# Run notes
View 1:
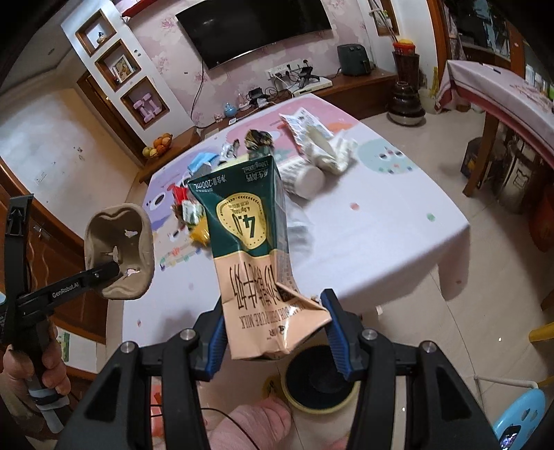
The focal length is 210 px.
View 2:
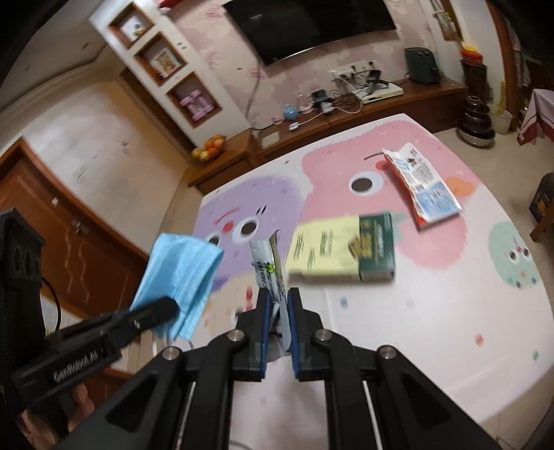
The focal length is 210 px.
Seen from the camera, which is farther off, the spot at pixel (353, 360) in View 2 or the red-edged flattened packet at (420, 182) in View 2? The red-edged flattened packet at (420, 182) in View 2
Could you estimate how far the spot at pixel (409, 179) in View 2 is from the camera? 0.30m
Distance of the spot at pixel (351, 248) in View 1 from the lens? 0.27m
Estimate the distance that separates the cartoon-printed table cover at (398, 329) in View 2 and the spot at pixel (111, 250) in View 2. 2.28m
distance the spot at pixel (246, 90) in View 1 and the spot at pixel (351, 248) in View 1 1.76m
